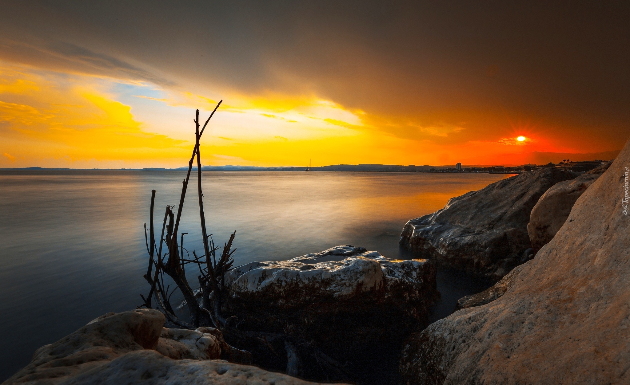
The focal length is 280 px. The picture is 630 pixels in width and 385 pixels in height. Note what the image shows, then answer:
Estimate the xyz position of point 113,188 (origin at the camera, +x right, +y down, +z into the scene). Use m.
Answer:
(-29.51, -0.59, 40.94)

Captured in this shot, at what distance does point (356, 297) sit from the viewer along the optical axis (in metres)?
4.24

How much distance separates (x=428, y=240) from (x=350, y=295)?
4.72 metres

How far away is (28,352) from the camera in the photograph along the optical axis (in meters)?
4.60

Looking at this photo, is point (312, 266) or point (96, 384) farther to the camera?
point (312, 266)

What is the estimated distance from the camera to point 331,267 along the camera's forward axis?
4.76 m

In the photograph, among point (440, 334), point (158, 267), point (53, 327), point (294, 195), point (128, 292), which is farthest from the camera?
point (294, 195)

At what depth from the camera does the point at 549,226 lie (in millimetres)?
4805

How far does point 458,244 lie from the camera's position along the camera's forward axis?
696 cm

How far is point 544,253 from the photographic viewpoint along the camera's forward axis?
336 cm

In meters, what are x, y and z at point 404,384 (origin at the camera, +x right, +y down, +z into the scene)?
(1.04, 2.23, 3.24)

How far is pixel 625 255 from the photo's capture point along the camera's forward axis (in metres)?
2.09

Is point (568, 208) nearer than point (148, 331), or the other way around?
point (148, 331)

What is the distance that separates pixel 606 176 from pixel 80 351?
197 inches

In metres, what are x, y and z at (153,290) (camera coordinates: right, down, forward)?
(-2.77, 1.69, 4.80)

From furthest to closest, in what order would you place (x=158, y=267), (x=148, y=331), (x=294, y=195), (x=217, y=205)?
(x=294, y=195) → (x=217, y=205) → (x=158, y=267) → (x=148, y=331)

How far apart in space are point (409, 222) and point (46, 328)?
9720 mm

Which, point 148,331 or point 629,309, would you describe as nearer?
point 629,309

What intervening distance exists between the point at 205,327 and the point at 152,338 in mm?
943

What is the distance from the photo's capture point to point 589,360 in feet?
5.32

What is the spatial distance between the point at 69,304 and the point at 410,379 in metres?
7.18

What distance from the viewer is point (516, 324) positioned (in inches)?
90.2

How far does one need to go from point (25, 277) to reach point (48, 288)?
1.40 metres
